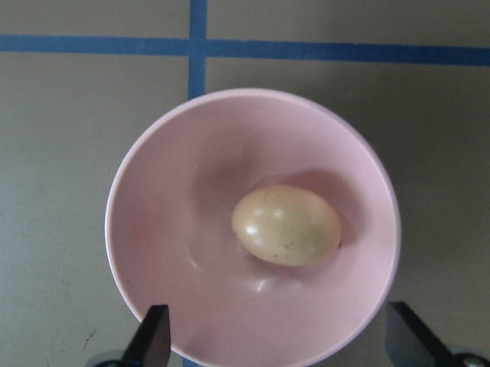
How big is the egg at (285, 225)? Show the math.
Actual size ≈ 5.8 cm
Endpoints: (232, 225), (341, 225)
Apparent size = 341 - 232 = 109 px
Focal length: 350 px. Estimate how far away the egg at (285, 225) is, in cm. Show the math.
Distance from the camera = focal length * actual size / apparent size = 350 * 5.8 / 109 = 18.6 cm
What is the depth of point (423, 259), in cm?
21.4
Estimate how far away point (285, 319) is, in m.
0.19
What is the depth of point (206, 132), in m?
0.18
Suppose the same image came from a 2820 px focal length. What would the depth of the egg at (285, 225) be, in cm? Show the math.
Distance from the camera = focal length * actual size / apparent size = 2820 * 5.8 / 109 = 150.1 cm
